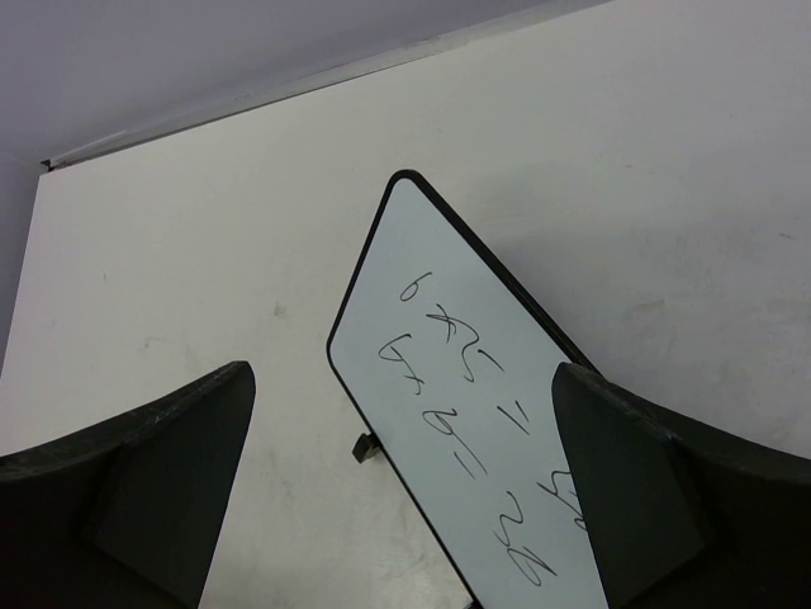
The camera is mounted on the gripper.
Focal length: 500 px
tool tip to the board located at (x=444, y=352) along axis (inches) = 4.1
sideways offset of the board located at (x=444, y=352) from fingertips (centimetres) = right by 3.0
